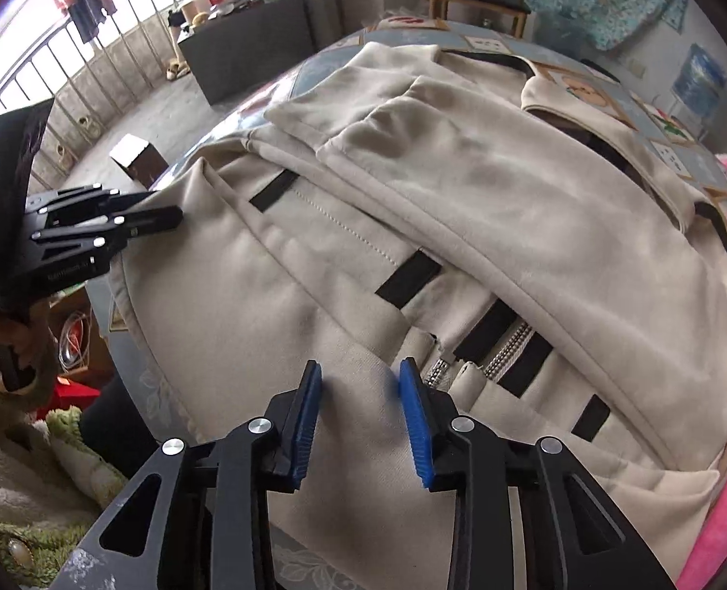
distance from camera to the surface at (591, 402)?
Approximately 111 millimeters.

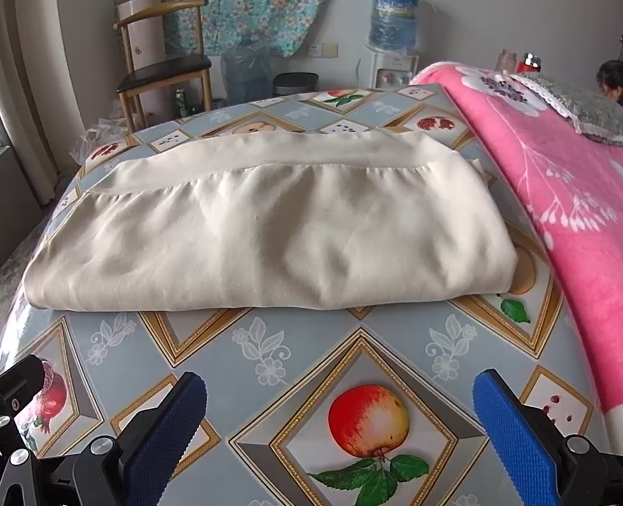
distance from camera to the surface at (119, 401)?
Approximately 213 millimeters.

